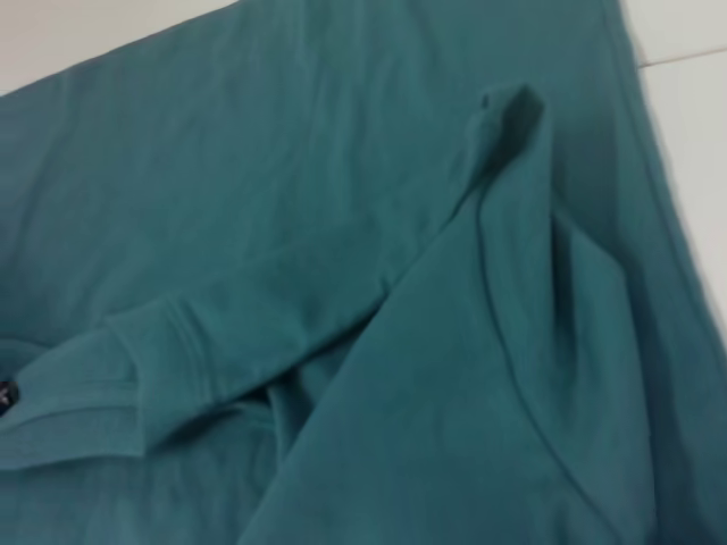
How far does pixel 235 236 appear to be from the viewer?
1.076 ft

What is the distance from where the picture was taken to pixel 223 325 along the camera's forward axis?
0.935 feet

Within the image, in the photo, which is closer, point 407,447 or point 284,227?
point 407,447

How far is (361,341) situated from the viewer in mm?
251

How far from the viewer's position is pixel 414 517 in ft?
0.703

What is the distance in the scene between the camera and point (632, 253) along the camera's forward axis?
0.241m

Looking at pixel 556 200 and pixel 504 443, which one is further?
pixel 556 200

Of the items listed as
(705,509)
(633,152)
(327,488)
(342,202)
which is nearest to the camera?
(705,509)

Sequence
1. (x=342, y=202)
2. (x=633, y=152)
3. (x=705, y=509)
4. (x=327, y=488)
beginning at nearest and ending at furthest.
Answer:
(x=705, y=509) < (x=327, y=488) < (x=633, y=152) < (x=342, y=202)

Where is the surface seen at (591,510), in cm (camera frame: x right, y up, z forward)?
(6.4, -6.8, 20.0)

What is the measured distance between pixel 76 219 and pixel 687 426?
0.329m

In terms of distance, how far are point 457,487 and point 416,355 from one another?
0.048 m

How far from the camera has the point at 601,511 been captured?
197 millimetres

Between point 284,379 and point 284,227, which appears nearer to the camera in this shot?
point 284,379

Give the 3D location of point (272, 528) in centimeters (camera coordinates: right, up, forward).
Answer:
(-3.1, -8.1, 22.2)

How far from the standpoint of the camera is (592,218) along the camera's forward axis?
256mm

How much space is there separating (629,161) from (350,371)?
13.3 cm

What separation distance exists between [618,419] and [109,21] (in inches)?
19.14

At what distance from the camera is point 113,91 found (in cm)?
45.6

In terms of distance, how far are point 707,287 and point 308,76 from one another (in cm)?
24.2

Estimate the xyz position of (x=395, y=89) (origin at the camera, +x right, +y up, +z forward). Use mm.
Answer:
(13, 93, 345)

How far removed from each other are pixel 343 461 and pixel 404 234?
0.100m

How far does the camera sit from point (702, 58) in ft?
0.921
